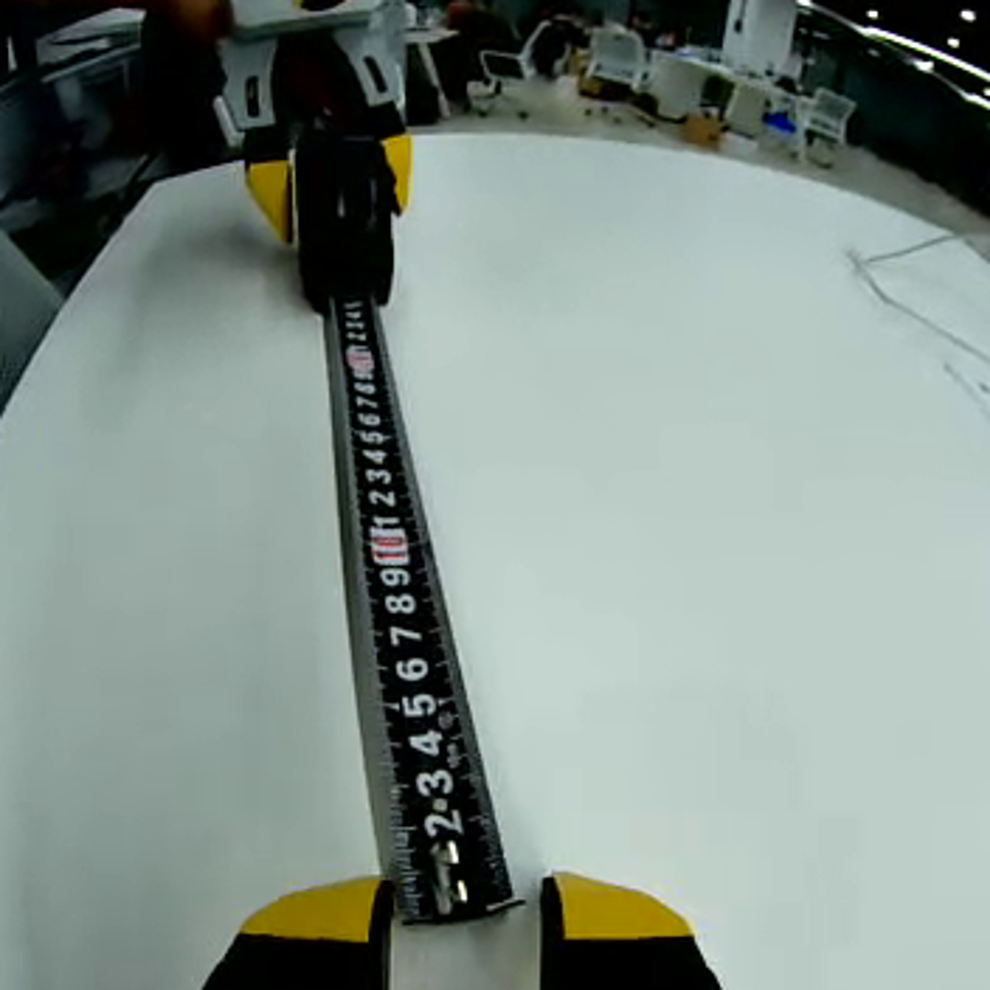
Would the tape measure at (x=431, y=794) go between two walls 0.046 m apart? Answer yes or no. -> Yes
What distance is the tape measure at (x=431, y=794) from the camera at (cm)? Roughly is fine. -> 13 cm
